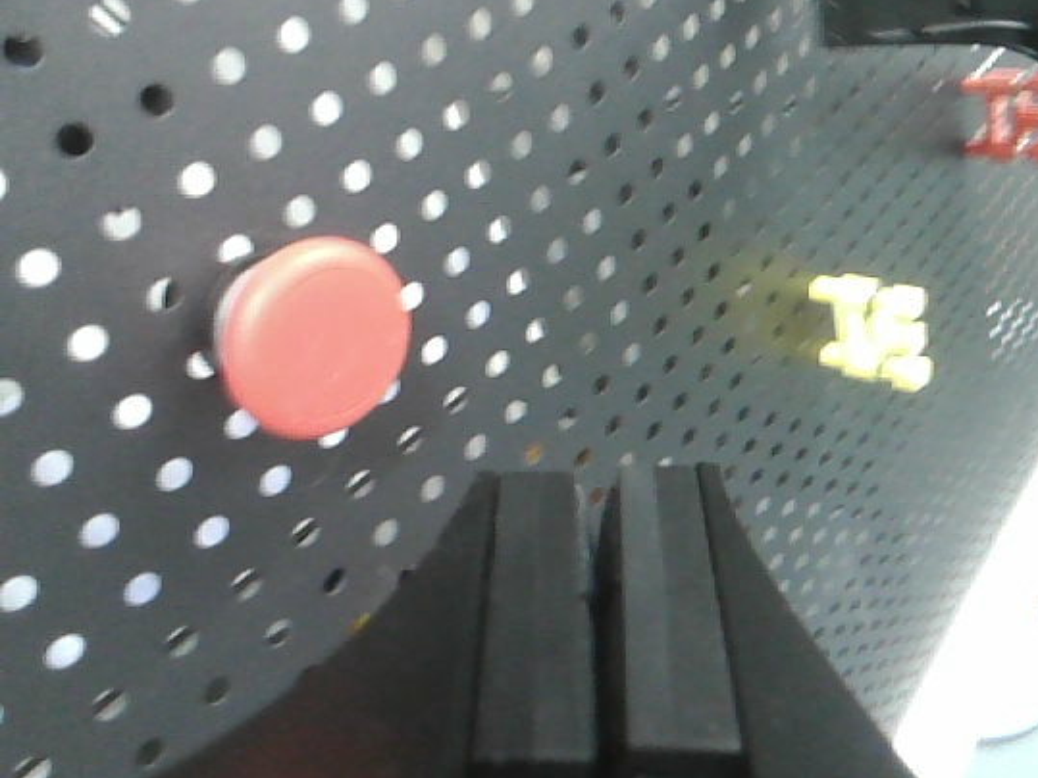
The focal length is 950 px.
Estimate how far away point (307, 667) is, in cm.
22.6
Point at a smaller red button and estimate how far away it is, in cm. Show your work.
Location: (314, 324)
Endpoints: (284, 246), (344, 425)
Apparent span = √((344 - 284)² + (425 - 246)²) = 189 px
True span ≈ 3.9 cm
Depth = focal length × true span / apparent span = 950 × 3.9 / 189 = 19.6 cm
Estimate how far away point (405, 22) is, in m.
0.218
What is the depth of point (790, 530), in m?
0.401
